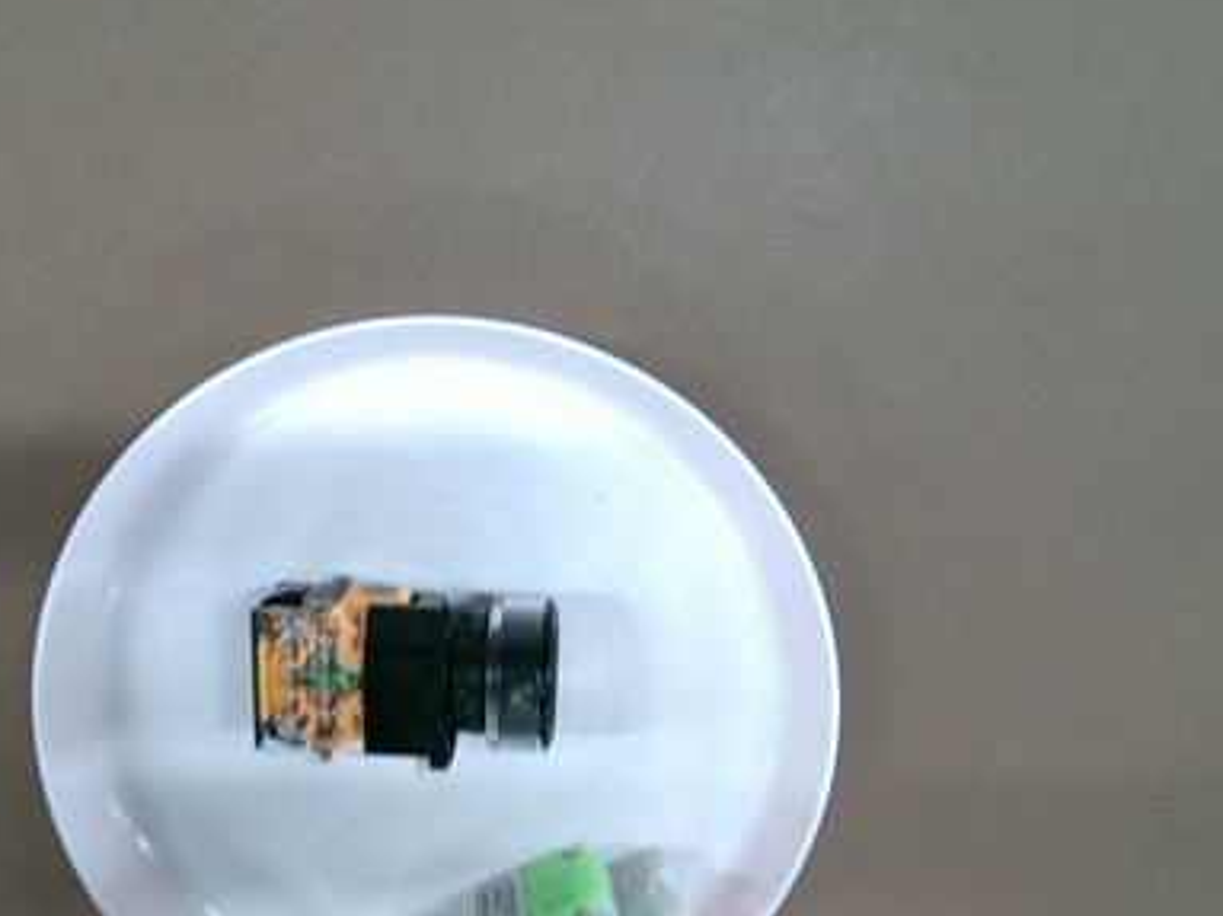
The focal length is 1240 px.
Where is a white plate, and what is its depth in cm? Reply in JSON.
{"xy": [429, 451], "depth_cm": 28.3}
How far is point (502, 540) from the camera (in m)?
0.289
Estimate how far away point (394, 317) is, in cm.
26.6
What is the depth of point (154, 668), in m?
0.296
